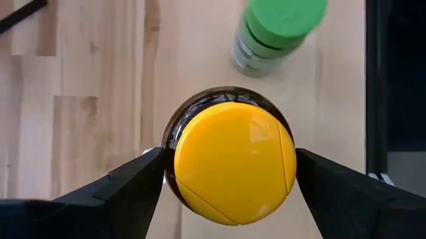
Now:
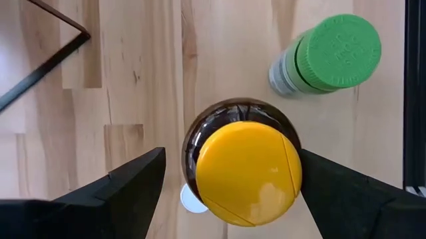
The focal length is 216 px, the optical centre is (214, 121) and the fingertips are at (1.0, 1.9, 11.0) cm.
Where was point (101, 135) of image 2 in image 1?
[50, 107]
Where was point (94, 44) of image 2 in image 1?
[51, 10]
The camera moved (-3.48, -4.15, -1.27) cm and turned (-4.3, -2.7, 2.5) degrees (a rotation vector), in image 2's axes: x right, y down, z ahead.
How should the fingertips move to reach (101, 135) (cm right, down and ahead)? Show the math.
Same point in image 1: (50, 107)
Lens distortion: small
Corrected for the turn = (50, 107) rotated by (4.3, 2.7, -2.5) degrees = (64, 98)
Shift in x = 64 - 101 = -37 px
Pixels from centre = 64 - 214 = -150 px
Depth = (focal length * move right - pixels from centre * move ahead) / shift = (216 * (-3.48) - (-150) * (-1.27)) / (-37) = (-751.68 - 190.5) / (-37) = -942.18 / (-37) = 25.5 cm
Right of the camera = (x - centre x) * depth / focal length = (101 - 214) * 25.5 / 216 = -13.3 cm
Down from the camera = (y - centre y) * depth / focal length = (135 - 121) * 25.5 / 216 = 1.7 cm
Offset = (right, down, depth) - fingertips = (-13.3, 1.7, 25.5) - (1.0, 1.9, 11.0) = (-14.3, -0.2, 14.5) cm
Between the fingers? no
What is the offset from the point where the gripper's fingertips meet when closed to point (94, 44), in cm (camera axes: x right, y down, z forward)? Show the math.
Same point in image 1: (51, 10)
Lens distortion: small
Corrected for the turn = (51, 10) rotated by (4.3, 2.7, -2.5) degrees = (55, 0)
Shift in y = 0 - 44 = -44 px
Pixels from centre = 0 - 121 = -121 px
Depth = (focal length * move down - pixels from centre * move ahead) / shift = (216 * (-4.15) - (-121) * (-1.27)) / (-44) = (-896.4 - 153.67) / (-44) = -1050.07 / (-44) = 23.9 cm
Right of the camera ~ -13.4 cm
Down from the camera ~ -8.7 cm
Offset = (right, down, depth) - fingertips = (-13.4, -8.7, 23.9) - (1.0, 1.9, 11.0) = (-14.4, -10.6, 12.9) cm
Between the fingers? no
